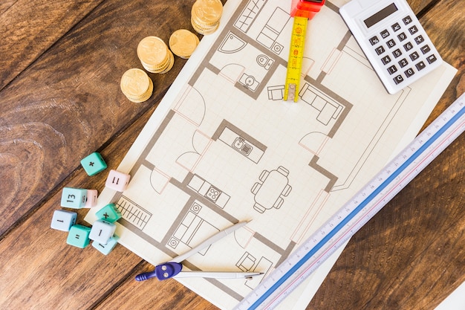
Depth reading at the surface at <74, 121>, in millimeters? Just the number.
395

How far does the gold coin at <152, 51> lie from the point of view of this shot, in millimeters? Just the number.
381

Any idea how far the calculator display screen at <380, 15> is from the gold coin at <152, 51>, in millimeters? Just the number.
190

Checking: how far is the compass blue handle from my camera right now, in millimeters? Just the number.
390

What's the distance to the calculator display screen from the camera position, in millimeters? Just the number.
395

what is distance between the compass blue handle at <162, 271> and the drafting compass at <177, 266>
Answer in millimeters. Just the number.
13

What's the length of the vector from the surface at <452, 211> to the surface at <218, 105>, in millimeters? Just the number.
221

